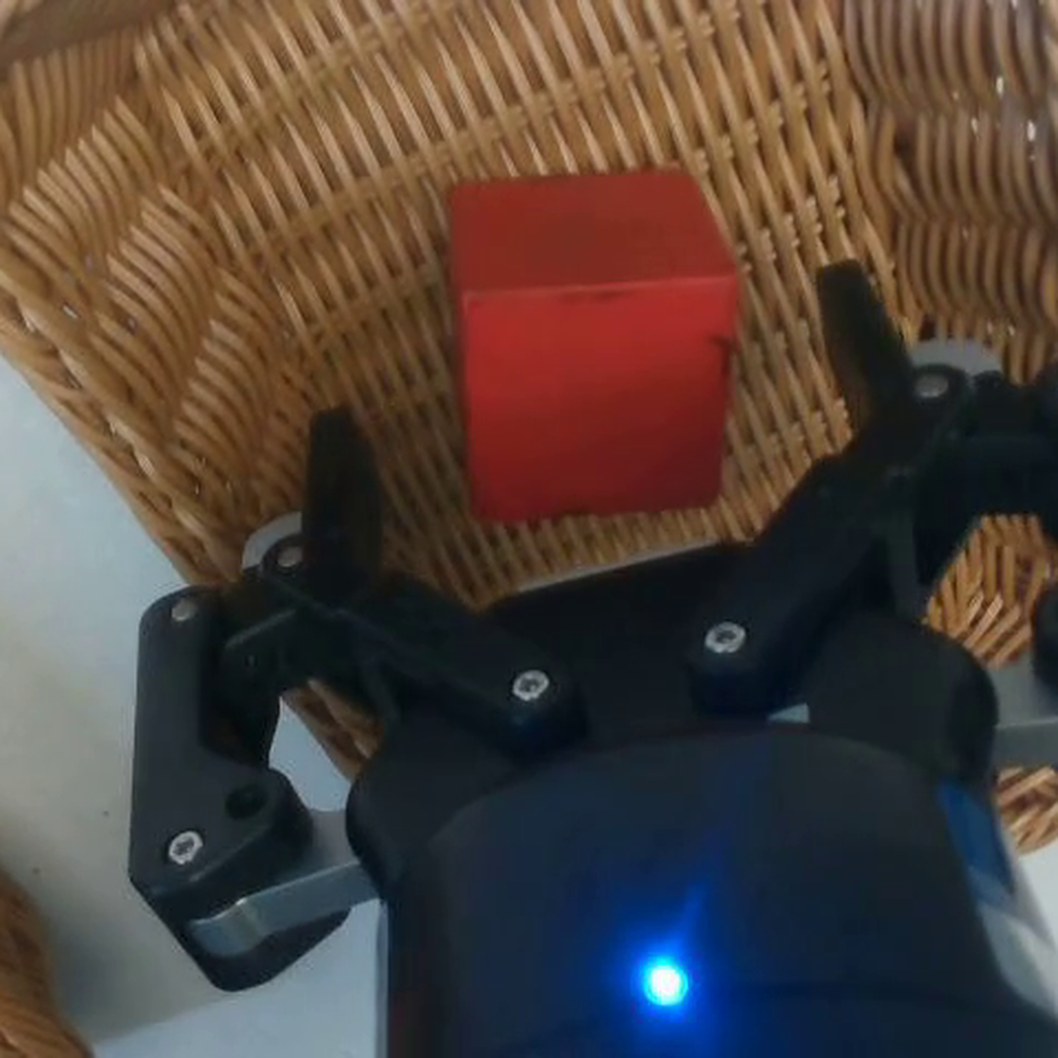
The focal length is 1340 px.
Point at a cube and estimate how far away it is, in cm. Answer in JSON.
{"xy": [591, 344], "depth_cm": 23.6}
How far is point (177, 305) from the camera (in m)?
0.265
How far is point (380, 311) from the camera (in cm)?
29.3
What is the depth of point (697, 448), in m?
0.251
